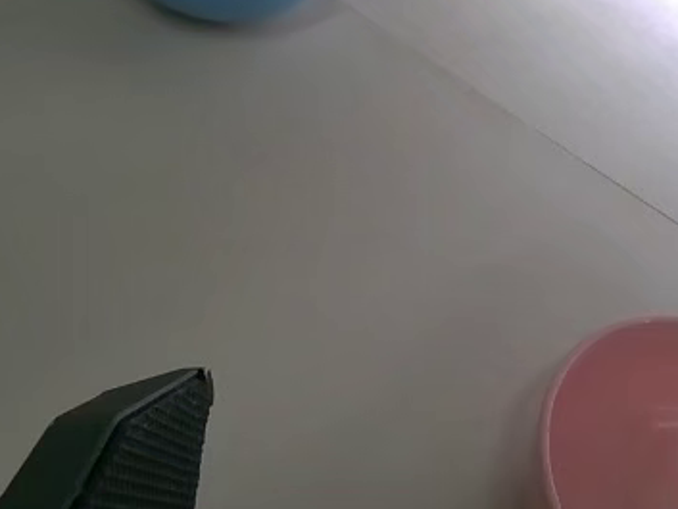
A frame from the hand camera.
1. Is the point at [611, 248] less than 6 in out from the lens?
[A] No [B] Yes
A
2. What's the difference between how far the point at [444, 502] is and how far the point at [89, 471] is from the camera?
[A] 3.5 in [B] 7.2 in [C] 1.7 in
B
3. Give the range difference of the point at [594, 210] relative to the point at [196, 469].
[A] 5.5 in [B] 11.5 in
B
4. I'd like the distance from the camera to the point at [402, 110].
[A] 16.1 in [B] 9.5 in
A
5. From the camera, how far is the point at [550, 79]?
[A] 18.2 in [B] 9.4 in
A
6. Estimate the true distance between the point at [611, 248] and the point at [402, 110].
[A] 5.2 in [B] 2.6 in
A
